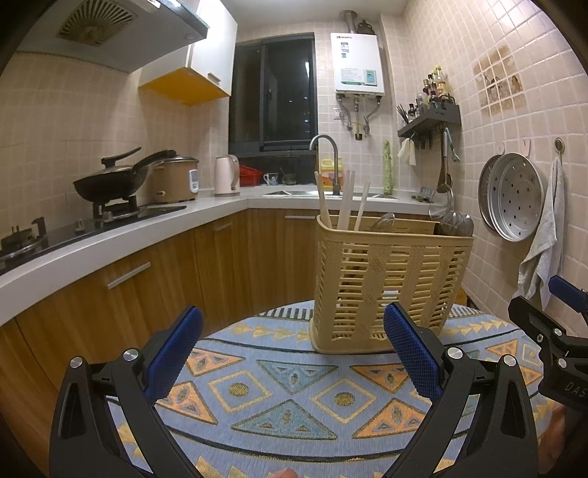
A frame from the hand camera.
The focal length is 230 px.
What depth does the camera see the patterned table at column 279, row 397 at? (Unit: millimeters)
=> 177 mm
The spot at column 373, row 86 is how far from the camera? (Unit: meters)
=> 1.18 m
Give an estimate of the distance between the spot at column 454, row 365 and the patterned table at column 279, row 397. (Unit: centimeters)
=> 17 cm
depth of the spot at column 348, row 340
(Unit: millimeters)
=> 232 mm
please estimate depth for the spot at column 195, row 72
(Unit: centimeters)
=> 82 cm
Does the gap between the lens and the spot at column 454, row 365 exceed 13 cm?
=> no
